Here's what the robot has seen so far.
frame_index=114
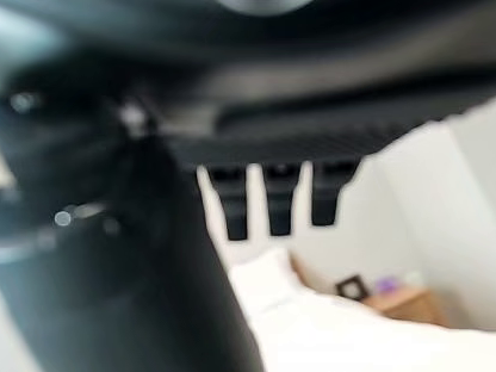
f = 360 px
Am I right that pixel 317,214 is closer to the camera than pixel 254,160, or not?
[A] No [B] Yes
[A]
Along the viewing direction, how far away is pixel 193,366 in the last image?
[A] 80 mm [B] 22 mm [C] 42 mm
[A]
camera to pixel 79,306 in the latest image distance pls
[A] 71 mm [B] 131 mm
[A]
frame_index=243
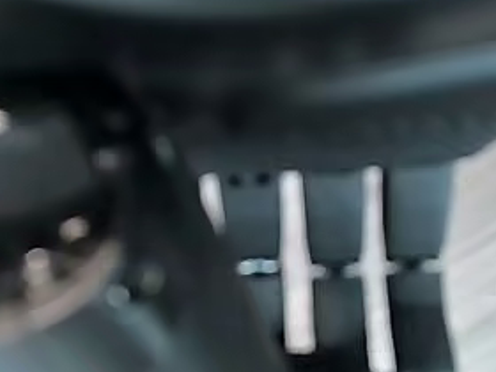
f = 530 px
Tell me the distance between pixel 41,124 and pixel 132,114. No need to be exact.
11 mm
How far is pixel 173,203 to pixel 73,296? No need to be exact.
18 mm
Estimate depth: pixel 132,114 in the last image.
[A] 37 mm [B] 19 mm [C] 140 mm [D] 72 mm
[D]
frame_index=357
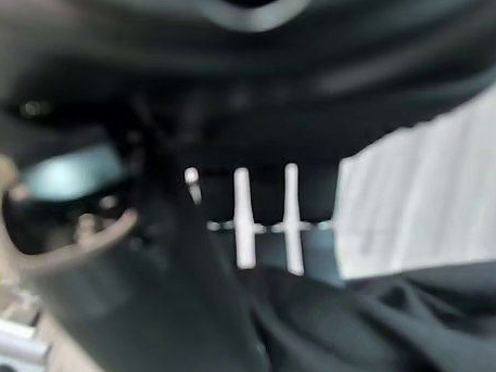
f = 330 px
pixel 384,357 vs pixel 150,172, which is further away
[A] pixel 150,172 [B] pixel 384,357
[B]
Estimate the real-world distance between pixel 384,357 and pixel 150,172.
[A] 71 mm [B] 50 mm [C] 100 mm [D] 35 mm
[C]
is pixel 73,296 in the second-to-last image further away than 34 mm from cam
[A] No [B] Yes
[B]
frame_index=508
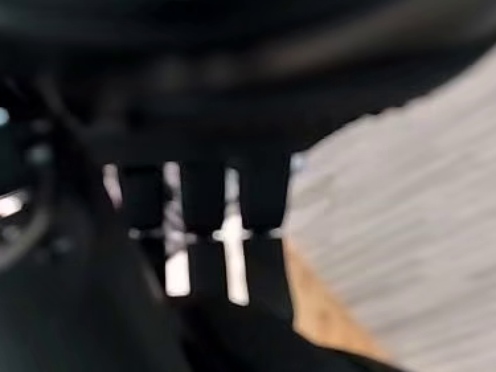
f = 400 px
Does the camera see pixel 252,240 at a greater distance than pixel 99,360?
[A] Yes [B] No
[A]
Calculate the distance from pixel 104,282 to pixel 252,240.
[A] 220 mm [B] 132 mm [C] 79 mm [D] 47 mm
[C]
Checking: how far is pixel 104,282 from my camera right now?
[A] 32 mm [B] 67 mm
[B]
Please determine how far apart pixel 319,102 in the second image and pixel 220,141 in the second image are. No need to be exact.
17 mm
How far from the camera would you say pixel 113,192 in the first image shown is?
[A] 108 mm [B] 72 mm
[B]
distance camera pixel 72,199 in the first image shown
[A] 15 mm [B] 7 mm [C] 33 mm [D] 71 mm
[D]
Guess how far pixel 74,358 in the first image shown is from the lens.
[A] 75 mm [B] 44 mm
[A]
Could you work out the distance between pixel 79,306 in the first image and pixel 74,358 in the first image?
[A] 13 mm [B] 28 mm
[A]
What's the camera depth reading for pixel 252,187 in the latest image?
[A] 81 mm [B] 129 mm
[B]
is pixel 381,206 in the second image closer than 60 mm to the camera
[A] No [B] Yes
[A]
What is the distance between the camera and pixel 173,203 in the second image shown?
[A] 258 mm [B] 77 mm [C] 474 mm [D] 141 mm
[B]
